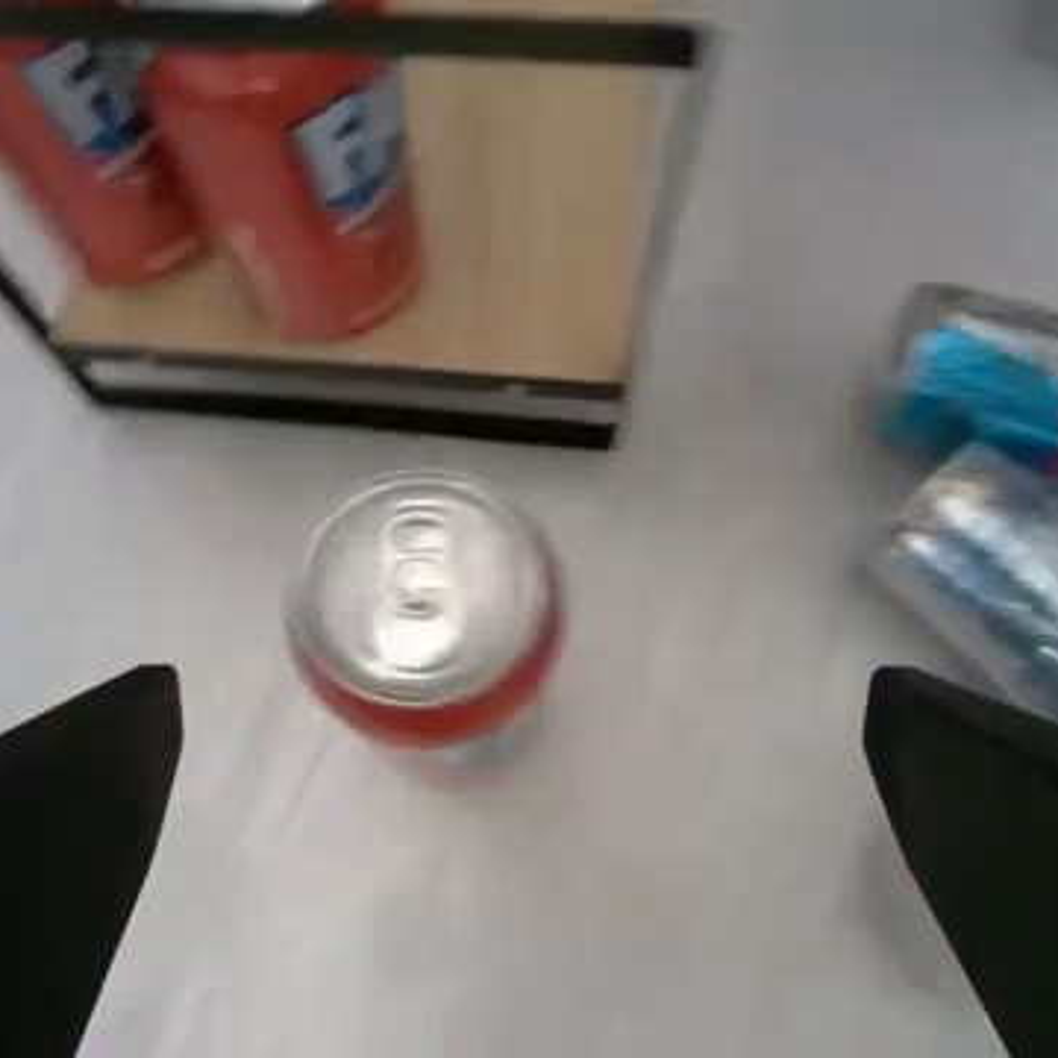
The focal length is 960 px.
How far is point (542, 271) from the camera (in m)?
0.320
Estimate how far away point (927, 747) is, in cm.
9.4
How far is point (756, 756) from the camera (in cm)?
30.6
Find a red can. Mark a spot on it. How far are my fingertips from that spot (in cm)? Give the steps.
Where the fingertips would meet: pixel (517, 706), depth ≈ 11.0 cm
Red can: pixel (280, 119), depth ≈ 21.7 cm
Forward = object depth - fingertip depth = 21.7 - 11.0 = 10.7 cm
Right of the fingertips ≈ -4.4 cm
Down from the fingertips ≈ -11.6 cm
Total distance = sqrt(forward^2 + right^2 + down^2) = sqrt(10.7^2 + (-4.4)^2 + (-11.6)^2) = 16.4 cm
